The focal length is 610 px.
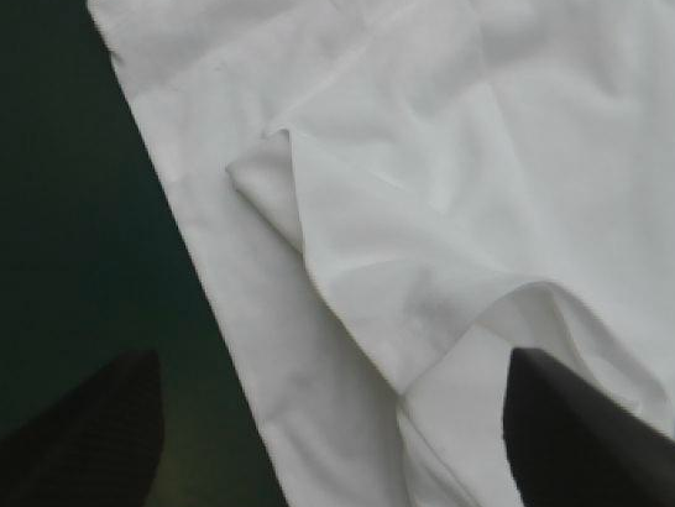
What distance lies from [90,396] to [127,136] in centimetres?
22.9

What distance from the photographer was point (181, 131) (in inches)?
11.70

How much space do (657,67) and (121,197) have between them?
254 millimetres

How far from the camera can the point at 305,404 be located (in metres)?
0.28

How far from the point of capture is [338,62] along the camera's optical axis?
28.9 centimetres

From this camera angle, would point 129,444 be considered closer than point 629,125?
Yes

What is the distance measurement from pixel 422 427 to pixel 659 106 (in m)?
0.17

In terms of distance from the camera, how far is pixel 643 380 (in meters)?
0.25

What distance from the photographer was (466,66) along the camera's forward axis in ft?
0.92

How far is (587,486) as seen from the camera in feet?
0.29

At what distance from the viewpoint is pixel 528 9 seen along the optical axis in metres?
0.28

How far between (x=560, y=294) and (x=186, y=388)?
17.1 centimetres

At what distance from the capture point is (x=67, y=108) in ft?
1.00

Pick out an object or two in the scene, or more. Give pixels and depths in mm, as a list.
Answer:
- teal-green cover (41, 212): 302 mm

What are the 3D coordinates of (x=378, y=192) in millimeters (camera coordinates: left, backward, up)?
(-19, -276, 28)

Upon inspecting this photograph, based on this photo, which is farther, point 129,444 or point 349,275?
point 349,275

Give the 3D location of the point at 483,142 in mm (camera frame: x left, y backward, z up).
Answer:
(-67, -278, 51)
